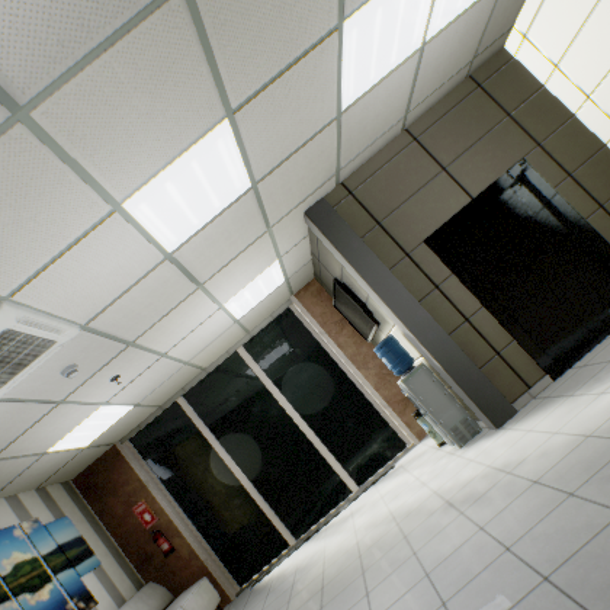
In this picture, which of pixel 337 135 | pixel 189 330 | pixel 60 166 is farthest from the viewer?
pixel 189 330

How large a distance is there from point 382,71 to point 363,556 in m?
4.54

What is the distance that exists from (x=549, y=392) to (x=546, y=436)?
116 centimetres

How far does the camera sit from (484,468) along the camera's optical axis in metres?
4.15

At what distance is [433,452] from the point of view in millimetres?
6143

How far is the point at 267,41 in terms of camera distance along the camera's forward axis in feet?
10.2

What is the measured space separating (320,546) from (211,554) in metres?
2.47

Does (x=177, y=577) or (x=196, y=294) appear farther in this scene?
(x=177, y=577)

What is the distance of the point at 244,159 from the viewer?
395 centimetres

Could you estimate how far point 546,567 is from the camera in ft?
7.24

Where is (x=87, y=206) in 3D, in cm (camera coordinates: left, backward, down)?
(140, -308, -61)

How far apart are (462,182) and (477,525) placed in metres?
3.90

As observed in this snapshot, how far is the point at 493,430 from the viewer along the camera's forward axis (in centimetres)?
503

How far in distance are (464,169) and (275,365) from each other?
433 centimetres

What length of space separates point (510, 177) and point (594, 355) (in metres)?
2.20

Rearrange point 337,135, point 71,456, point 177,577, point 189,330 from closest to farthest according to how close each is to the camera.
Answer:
point 337,135, point 189,330, point 71,456, point 177,577

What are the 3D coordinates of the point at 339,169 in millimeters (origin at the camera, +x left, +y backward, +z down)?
(-377, -5427, -1480)

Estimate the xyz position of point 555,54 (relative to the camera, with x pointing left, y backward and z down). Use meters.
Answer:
(-2.73, -5.48, -2.69)

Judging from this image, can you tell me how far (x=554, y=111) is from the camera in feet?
19.0

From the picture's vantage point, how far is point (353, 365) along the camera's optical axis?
787cm

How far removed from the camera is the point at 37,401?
4.64 meters

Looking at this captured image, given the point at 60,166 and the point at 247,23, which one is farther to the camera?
the point at 247,23

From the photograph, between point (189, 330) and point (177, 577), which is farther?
point (177, 577)
